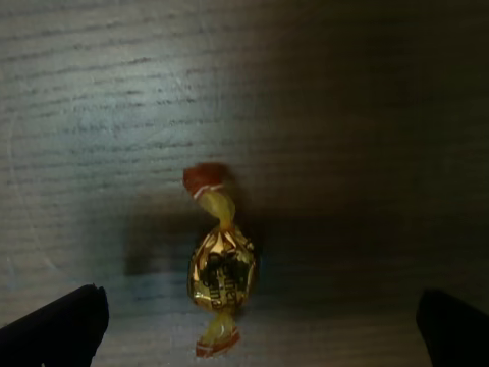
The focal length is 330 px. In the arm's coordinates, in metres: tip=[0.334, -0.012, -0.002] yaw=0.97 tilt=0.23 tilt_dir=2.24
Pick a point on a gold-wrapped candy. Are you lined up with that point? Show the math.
Gold-wrapped candy: at (223, 259)
Where the gripper would land: (264, 263)
Gap right in the picture ≈ -0.013 m
Gap up in the picture ≈ 0.010 m
Picture right, in the arm's axes = (cos(yaw), sin(yaw)) = (cos(0.97), sin(0.97)) = (0.565, 0.825)
Picture up, in the arm's axes = (-sin(yaw), cos(yaw)) = (-0.825, 0.565)
Move = gap right · picture right + gap up · picture up = -0.013 · (0.565, 0.825) + 0.010 · (-0.825, 0.565) = (-0.016, -0.005) m
Goal = tip + move = (0.334, -0.012) + (-0.016, -0.005) = (0.318, -0.017) m
Distance to move = √((-0.016)² + (-0.005)²) = 0.017 m
Lined up (within 0.02 m)? 0.017 < 0.02, so yes
